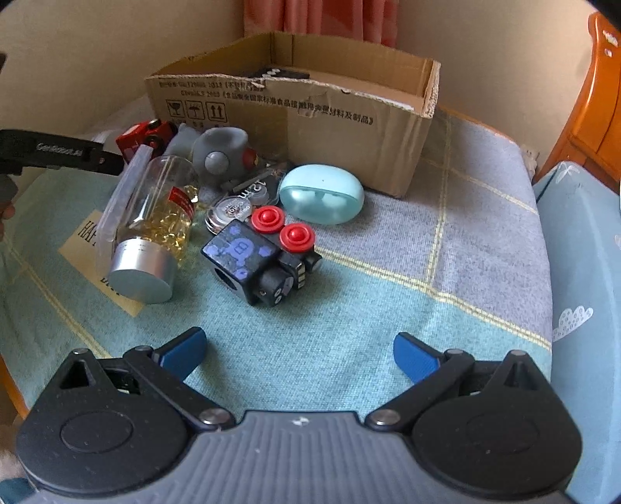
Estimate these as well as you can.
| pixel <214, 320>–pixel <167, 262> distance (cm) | 4.1 |
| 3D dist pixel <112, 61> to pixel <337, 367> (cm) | 47.9 |
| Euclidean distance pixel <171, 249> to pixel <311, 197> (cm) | 9.6 |
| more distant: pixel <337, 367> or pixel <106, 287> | pixel <106, 287> |
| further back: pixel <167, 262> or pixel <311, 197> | pixel <311, 197> |
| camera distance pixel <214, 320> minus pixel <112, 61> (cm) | -11.8 |
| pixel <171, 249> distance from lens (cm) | 15.7 |
